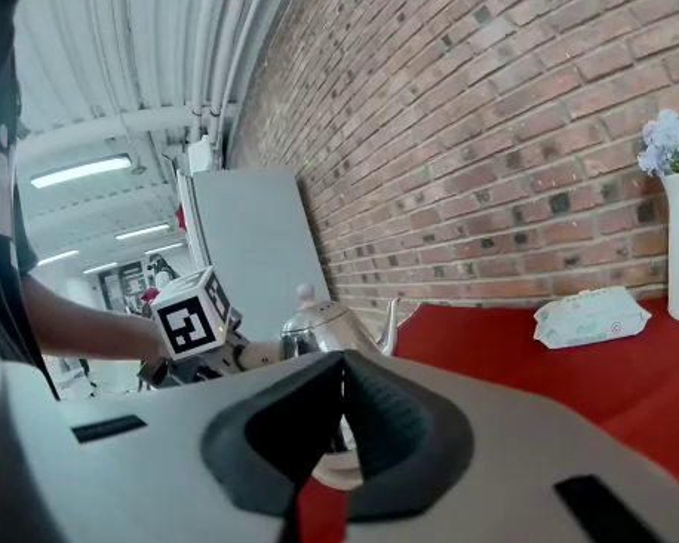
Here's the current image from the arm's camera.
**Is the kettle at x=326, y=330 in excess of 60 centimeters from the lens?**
No

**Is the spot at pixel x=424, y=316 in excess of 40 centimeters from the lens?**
Yes

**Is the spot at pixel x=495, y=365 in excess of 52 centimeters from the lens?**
No

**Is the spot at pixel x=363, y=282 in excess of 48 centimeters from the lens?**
Yes

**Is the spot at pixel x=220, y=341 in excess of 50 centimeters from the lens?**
No

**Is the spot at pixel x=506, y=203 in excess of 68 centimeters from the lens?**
No

